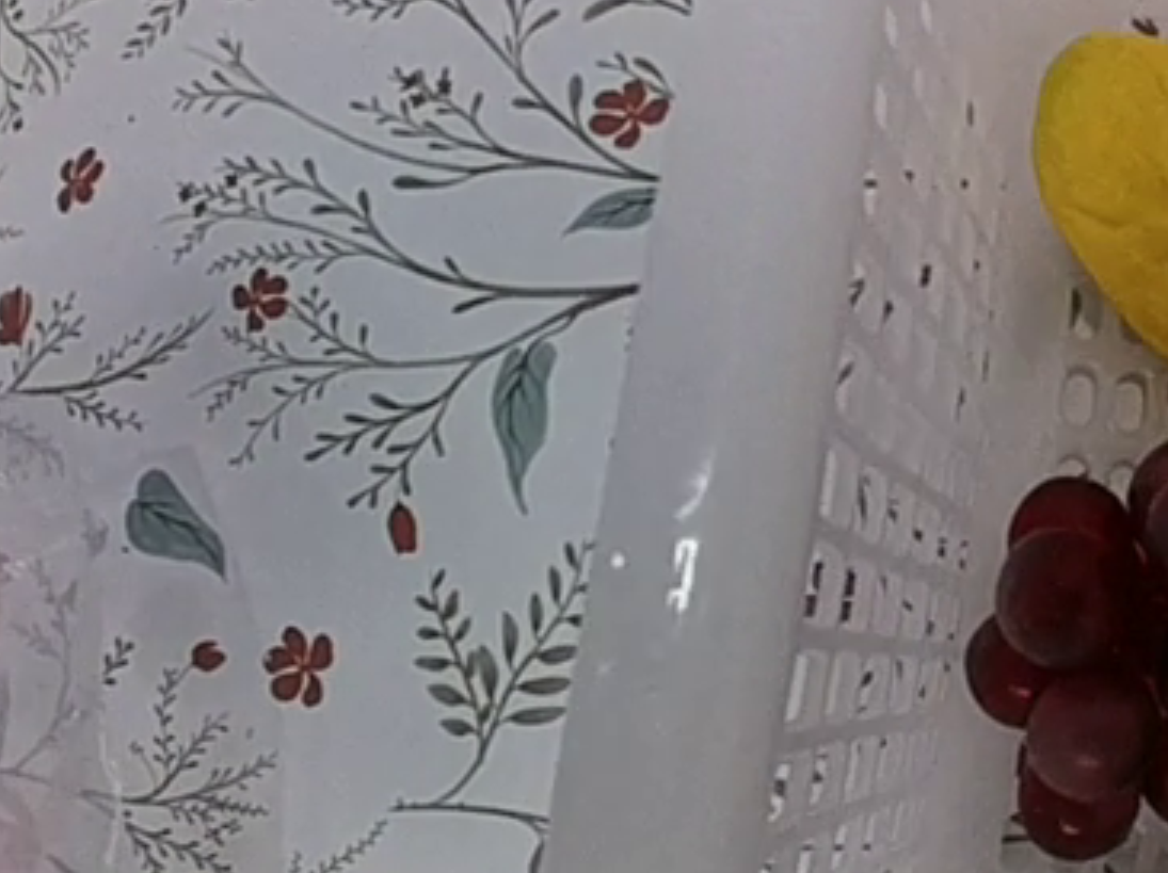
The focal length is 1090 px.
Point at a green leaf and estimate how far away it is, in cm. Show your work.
Pixel: (520, 398)
Edges: (512, 486), (525, 349)
Apparent size = √((525 - 512)² + (486 - 349)²) = 138 px
Physical size ≈ 2.7 cm
Distance from the camera = focal length × physical size / apparent size = 1090 × 2.7 / 138 = 21.3 cm
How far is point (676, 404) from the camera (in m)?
0.098
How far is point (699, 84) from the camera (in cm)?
10.1
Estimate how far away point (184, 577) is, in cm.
22.5
